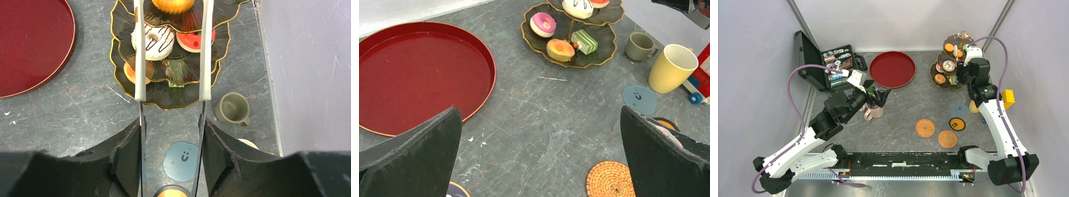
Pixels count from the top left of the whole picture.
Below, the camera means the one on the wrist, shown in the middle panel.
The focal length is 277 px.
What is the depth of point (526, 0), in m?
0.82
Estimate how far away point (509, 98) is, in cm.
58.2
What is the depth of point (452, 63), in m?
0.61
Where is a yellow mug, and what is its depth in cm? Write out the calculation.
Position in the image: (674, 67)
Edges: (657, 91), (686, 48)
Apparent span = √((686 - 657)² + (91 - 48)²) = 52 px
Physical span ≈ 12.1 cm
Depth = focal length · physical span / apparent span = 277 · 12.1 / 52 = 64.5 cm
